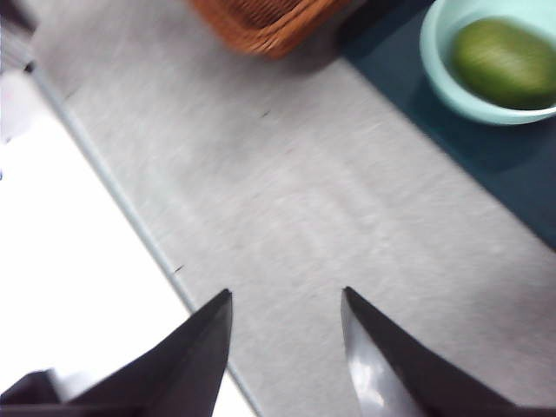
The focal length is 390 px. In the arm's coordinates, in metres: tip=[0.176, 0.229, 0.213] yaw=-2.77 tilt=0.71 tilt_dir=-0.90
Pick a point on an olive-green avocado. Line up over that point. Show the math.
Olive-green avocado: pixel (501, 61)
Going straight down, the gripper lands at: (344, 319)
Gap right in the image ≈ 0.120 m
Gap up in the image ≈ 0.175 m
Image right, in the arm's axes = (cos(yaw), sin(yaw)) = (cos(-2.77), sin(-2.77)) = (-0.932, -0.363)
Image up, in the arm's axes = (-sin(yaw), cos(yaw)) = (0.363, -0.932)
Move = gap right · image right + gap up · image up = 0.120 · (-0.932, -0.363) + 0.175 · (0.363, -0.932) = (-0.048, -0.207) m
Target = tip + move = (0.176, 0.229) + (-0.048, -0.207) = (0.128, 0.022) m
Length of the move = √((-0.048)² + (-0.207)²) = 0.212 m
Lined up before moving (within 0.02 m)? 0.212 ≥ 0.02, so no
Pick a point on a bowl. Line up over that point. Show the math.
Bowl: pixel (443, 65)
Going straight down, the gripper lands at: (344, 319)
Gap right in the image ≈ 0.085 m
Gap up in the image ≈ 0.191 m
Image right, in the arm's axes = (cos(yaw), sin(yaw)) = (cos(-2.77), sin(-2.77)) = (-0.932, -0.363)
Image up, in the arm's axes = (-sin(yaw), cos(yaw)) = (0.363, -0.932)
Move = gap right · image right + gap up · image up = 0.085 · (-0.932, -0.363) + 0.191 · (0.363, -0.932) = (-0.010, -0.209) m
Target = tip + move = (0.176, 0.229) + (-0.010, -0.209) = (0.166, 0.020) m
Length of the move = √((-0.010)² + (-0.209)²) = 0.209 m
Lined up before moving (within 0.02 m)? 0.209 ≥ 0.02, so no
